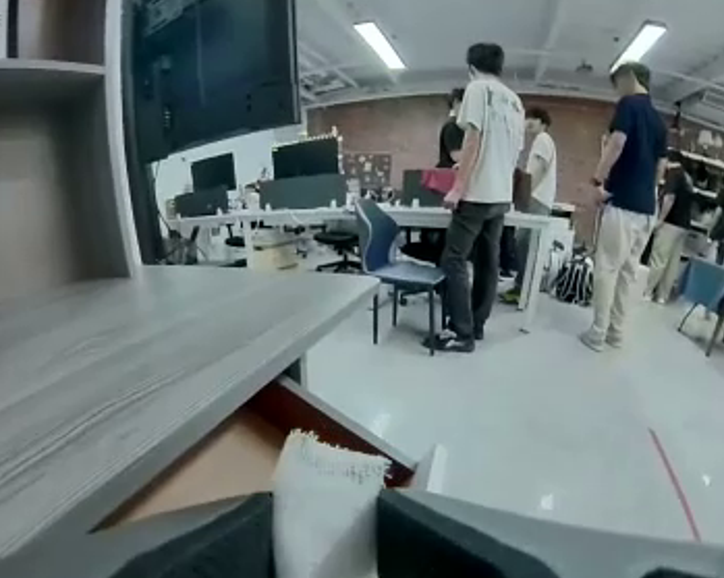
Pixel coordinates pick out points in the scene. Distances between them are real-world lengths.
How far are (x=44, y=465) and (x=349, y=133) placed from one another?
17.939 ft

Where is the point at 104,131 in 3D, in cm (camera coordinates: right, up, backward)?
(-31.7, 21.7, -31.0)

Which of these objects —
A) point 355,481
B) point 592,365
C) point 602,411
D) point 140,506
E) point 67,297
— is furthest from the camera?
point 592,365

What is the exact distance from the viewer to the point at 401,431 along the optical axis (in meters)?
1.193

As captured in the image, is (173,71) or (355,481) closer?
(355,481)

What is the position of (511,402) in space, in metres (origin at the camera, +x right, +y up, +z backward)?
(0.734, -0.528, -1.395)

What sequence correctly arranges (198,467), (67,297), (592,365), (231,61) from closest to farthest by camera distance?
(198,467), (67,297), (231,61), (592,365)

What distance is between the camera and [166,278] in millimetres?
331

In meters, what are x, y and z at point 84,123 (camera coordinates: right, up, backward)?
(-0.370, 0.250, -0.320)

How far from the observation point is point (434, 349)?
6.122ft

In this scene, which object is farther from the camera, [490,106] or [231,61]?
[490,106]

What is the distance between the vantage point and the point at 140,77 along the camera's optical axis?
2.588ft

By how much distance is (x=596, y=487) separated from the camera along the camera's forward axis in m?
0.895

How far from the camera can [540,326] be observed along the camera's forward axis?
2316mm

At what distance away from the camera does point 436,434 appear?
1.186m

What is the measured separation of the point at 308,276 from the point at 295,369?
0.328 ft

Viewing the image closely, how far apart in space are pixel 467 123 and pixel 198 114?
1362mm

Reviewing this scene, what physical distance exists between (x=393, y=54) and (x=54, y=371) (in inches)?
164.35

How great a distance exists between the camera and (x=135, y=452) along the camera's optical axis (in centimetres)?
7.3

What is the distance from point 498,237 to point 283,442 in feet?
6.058

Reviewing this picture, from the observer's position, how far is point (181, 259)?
966 millimetres

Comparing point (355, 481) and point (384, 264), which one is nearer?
point (355, 481)

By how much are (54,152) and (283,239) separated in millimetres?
2663
